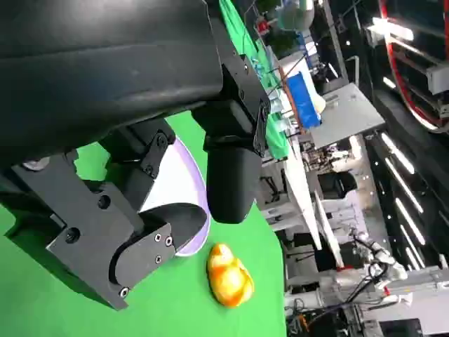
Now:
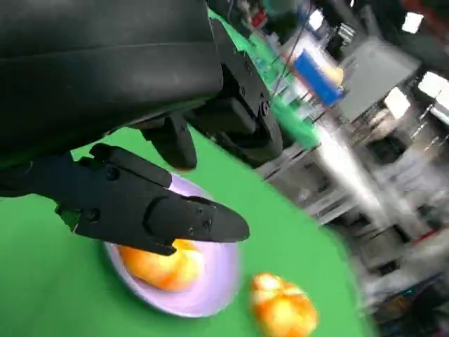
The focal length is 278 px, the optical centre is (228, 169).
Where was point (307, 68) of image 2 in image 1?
[297, 89]
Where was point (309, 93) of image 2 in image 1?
[291, 111]
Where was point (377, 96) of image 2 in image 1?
[342, 136]
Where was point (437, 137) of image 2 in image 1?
[375, 190]
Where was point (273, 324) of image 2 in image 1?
[222, 283]
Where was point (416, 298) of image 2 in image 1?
[314, 321]
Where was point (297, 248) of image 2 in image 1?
[248, 236]
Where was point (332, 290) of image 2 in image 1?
[266, 279]
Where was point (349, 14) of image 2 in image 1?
[341, 57]
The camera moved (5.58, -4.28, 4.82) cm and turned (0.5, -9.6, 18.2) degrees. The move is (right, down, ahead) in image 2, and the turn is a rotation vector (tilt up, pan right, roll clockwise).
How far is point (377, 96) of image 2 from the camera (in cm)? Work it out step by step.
Same point in image 1: (342, 136)
Lens distortion: small
Without the rotation = (342, 136) rotated by (-0.5, 9.6, -18.2) degrees = (382, 91)
Shift in x = 382 - 377 = 5 px, too small to triangulate
Depth: about 124.5 cm
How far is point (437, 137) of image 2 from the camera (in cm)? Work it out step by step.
Same point in image 1: (375, 190)
Lens distortion: small
Without the rotation = (375, 190) rotated by (-0.5, 9.6, -18.2) degrees = (440, 135)
Shift in x = 440 - 437 = 3 px, too small to triangulate
Depth: about 398.3 cm
